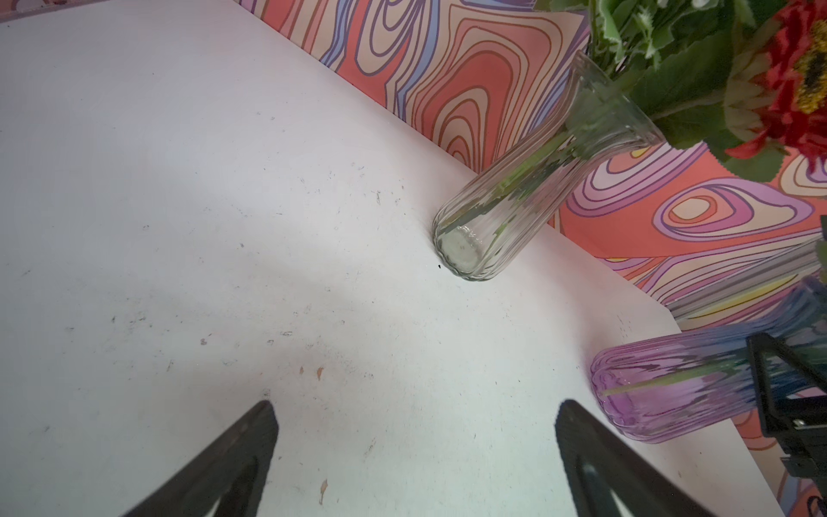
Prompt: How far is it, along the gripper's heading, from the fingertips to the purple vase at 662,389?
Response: 15.9 cm more.

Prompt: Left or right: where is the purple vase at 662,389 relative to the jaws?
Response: Right for the purple vase at 662,389.

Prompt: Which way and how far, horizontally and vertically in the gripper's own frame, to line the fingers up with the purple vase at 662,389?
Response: Shift 27.3 cm right and 18.0 cm down.

